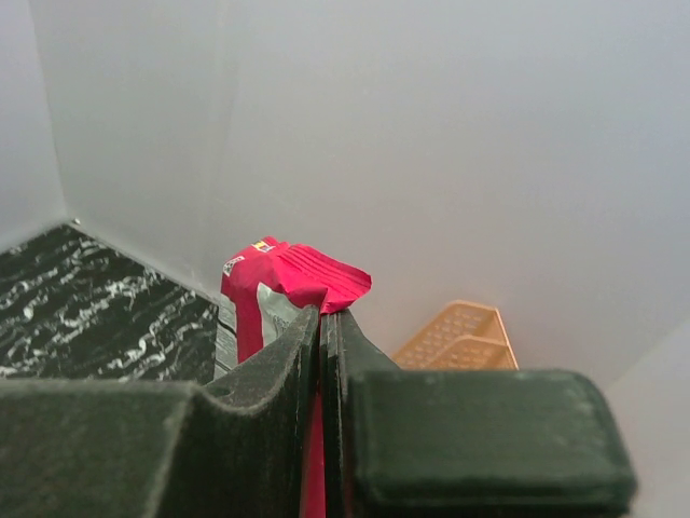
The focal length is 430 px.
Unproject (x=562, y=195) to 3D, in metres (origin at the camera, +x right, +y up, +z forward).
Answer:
(0.311, 0.096, 0.606)

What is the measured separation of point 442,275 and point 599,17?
16.36 inches

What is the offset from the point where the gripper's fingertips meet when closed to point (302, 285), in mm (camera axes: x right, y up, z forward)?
(-9, 8, 18)

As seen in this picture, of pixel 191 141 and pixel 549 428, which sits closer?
pixel 549 428

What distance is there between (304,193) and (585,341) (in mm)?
538

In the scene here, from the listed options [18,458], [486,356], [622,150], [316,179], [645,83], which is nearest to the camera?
[18,458]

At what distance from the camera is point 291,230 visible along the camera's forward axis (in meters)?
0.805

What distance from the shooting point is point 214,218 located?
0.862 meters

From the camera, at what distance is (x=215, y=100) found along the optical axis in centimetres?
73.7

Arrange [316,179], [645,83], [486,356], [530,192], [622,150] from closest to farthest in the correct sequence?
[645,83] → [622,150] → [530,192] → [486,356] → [316,179]

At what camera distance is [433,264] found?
732mm

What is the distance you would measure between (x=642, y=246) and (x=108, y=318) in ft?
3.055

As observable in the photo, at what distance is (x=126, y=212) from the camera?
0.946m

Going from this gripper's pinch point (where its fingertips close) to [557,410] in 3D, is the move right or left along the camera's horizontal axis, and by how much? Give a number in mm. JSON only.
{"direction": "right", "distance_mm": 24}

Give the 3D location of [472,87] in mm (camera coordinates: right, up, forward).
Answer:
(176, 242, 583)

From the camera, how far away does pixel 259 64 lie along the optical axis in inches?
26.64

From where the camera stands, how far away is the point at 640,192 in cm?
56.7

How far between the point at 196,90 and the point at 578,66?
0.596 meters

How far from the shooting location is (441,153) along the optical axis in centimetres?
64.1

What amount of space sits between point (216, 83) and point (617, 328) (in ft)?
2.536

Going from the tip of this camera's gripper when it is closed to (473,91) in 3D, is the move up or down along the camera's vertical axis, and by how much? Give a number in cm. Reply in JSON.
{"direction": "up", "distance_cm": 25.4}

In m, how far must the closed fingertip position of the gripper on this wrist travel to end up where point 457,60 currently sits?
0.540

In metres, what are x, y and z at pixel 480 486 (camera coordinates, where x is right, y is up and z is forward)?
(0.009, -0.015, 0.029)

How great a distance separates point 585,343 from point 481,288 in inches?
7.55

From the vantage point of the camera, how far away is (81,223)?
3.331ft

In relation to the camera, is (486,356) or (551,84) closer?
(551,84)
